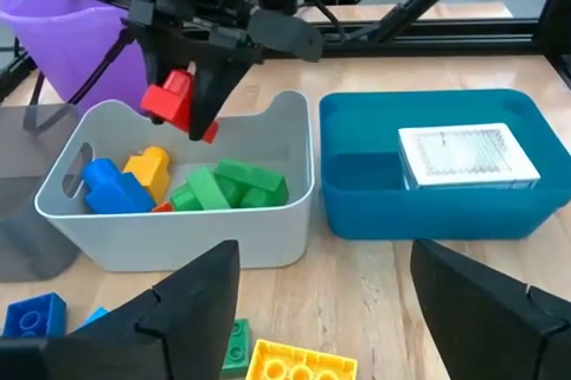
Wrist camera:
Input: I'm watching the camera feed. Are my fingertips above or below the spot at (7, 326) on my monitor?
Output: Above.
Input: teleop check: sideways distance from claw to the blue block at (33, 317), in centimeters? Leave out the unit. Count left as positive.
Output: 19.1
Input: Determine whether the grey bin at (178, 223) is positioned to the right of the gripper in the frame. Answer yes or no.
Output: No.
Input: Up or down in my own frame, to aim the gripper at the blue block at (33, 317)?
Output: down
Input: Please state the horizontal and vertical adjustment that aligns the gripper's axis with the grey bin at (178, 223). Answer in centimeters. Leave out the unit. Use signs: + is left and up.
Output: 8.3, -5.5
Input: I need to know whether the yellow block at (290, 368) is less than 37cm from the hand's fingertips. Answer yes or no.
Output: Yes.
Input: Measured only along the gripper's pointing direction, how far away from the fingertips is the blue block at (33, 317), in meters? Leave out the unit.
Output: 0.124
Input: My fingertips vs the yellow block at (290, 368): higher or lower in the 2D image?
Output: Higher.
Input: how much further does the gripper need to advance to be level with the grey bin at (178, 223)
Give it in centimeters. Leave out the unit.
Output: 13.4
